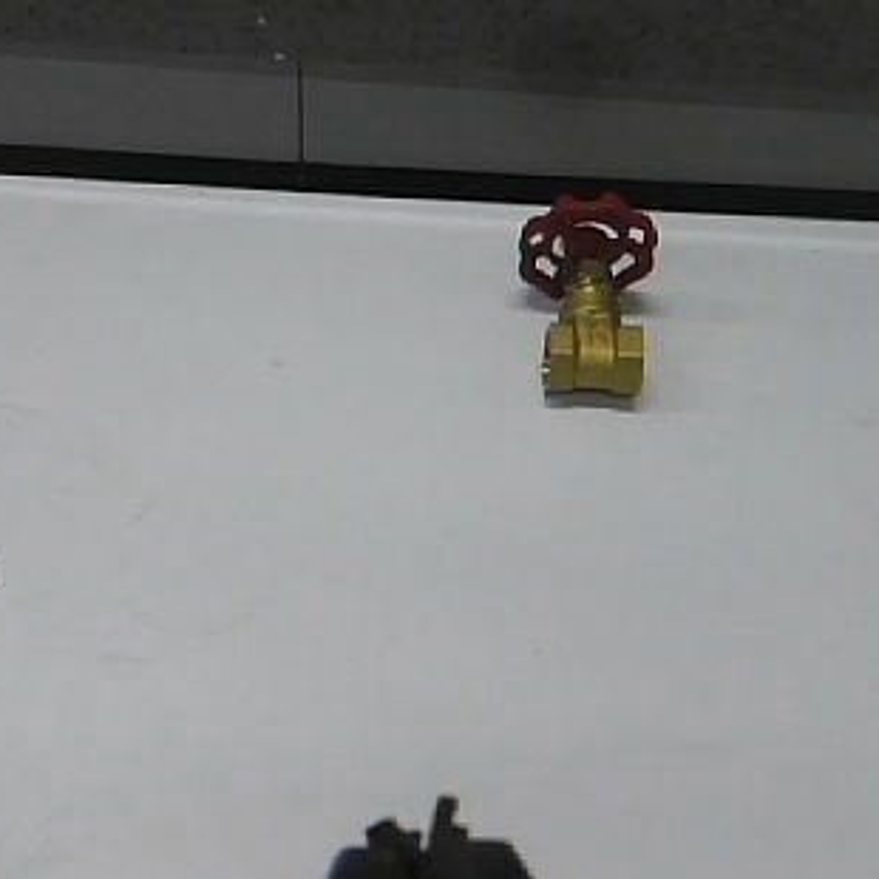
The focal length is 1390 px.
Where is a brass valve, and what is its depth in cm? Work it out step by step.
Position in the image: (588, 248)
Endpoints: (589, 199), (589, 389)
Span in pixels = 389 - 199 = 190 px
Real span ~ 7.2 cm
Depth = focal length * real span / span in pixels = 1390 * 7.2 / 190 = 52.7 cm
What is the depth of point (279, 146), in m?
0.57
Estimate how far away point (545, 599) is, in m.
0.43
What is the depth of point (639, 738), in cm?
39.9
